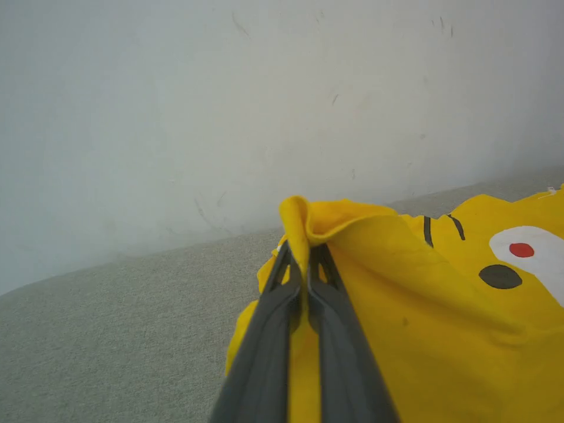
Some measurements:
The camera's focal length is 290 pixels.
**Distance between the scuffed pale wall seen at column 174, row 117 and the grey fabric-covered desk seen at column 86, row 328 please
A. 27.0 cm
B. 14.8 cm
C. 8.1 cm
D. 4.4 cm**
A. 27.0 cm

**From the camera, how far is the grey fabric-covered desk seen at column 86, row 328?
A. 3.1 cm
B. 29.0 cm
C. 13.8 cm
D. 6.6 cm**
B. 29.0 cm

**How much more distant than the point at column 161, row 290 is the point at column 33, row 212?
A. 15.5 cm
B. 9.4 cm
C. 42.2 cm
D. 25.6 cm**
A. 15.5 cm

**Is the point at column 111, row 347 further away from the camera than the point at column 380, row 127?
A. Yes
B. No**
B. No

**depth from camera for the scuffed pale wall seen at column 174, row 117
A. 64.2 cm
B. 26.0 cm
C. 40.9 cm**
C. 40.9 cm

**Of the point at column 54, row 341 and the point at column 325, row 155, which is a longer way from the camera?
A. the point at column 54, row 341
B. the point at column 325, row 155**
B. the point at column 325, row 155

